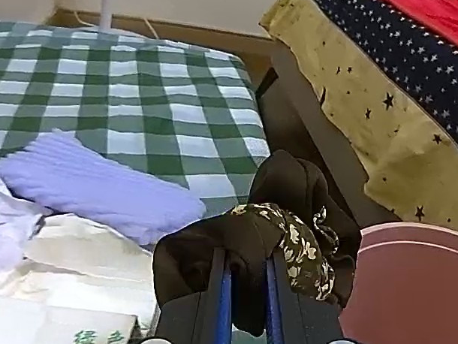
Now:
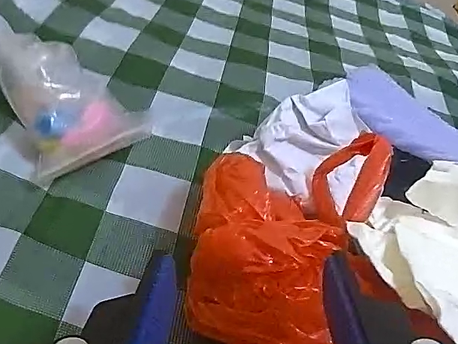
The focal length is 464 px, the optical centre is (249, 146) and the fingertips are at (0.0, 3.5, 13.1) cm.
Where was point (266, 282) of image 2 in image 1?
out of view
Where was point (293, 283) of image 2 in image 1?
out of view
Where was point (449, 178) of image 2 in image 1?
[62, 231]
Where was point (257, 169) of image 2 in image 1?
out of view
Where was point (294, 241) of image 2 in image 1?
out of view
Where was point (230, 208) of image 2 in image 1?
out of view
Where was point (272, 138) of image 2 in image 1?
out of view
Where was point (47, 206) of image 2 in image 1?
out of view
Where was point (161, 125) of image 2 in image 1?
out of view
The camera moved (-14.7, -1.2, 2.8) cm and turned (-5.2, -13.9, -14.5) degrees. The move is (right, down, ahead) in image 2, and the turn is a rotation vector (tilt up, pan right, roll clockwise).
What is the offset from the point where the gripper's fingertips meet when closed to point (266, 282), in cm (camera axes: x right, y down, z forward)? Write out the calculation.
Same point in image 1: out of view, so can't triangulate
Depth ~ 13.9 cm
Right of the camera = (x - centre x) * depth / focal length = (266 - 249) * 13.9 / 464 = 0.5 cm
Down from the camera = (y - centre y) * depth / focal length = (282 - 146) * 13.9 / 464 = 4.1 cm
From the fingertips = (right, down, depth) - fingertips = (0.5, 4.1, 13.9) - (0.0, 3.5, 13.1) = (0.5, 0.6, 0.8) cm
Between the fingers? maybe
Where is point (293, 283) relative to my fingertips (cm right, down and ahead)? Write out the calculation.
Same point in image 1: out of view, so can't triangulate
Depth ~ 13.9 cm
Right of the camera = (x - centre x) * depth / focal length = (293 - 249) * 13.9 / 464 = 1.3 cm
Down from the camera = (y - centre y) * depth / focal length = (283 - 146) * 13.9 / 464 = 4.1 cm
From the fingertips = (right, down, depth) - fingertips = (1.3, 4.1, 13.9) - (0.0, 3.5, 13.1) = (1.3, 0.6, 0.8) cm
Between the fingers? maybe
